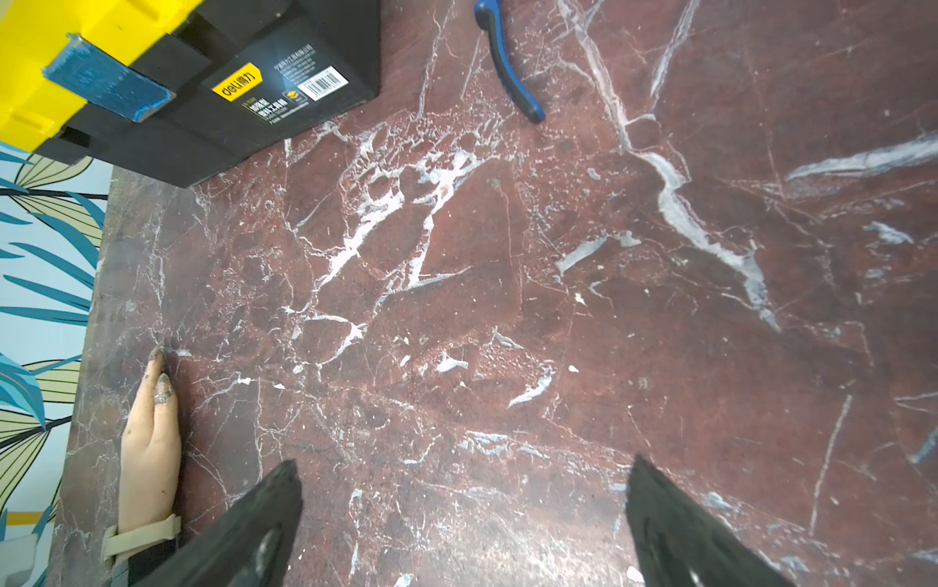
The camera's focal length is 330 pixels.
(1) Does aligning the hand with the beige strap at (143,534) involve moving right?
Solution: No
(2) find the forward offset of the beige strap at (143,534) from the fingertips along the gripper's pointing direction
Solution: 11.5 cm
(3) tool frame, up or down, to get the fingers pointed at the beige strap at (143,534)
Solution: Down
